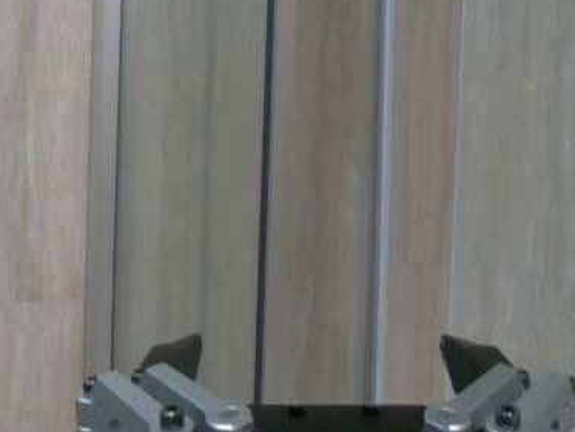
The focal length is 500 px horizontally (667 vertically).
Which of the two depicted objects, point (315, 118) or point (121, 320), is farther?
point (315, 118)

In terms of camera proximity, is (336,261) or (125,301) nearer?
(125,301)

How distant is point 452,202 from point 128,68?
0.802m

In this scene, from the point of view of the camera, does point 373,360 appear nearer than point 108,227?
Yes

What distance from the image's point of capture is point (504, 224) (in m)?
1.092

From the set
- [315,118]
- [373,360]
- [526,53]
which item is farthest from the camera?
[526,53]

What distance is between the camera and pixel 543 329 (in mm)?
1024

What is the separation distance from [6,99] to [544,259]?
0.985 m

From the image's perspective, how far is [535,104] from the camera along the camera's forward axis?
3.433 feet

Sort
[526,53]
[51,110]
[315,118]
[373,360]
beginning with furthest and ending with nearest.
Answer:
[526,53] > [315,118] > [51,110] > [373,360]

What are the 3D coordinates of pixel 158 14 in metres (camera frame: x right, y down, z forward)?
(-0.178, -0.210, 0.690)

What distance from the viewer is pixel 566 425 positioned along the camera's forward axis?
17.1 centimetres

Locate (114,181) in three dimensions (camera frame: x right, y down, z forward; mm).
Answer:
(-237, -37, 698)

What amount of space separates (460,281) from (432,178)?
7.57 inches

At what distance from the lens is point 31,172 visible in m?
0.674

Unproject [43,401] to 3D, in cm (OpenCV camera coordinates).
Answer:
(-33.5, 19.1, 70.7)

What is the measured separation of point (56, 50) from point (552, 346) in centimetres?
98.2

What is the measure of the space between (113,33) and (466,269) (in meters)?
0.852

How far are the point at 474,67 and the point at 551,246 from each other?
1.163 ft

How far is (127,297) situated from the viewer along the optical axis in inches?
28.05

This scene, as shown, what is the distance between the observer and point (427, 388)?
1.161m

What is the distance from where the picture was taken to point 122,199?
2.313ft

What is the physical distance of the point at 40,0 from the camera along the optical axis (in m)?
0.664
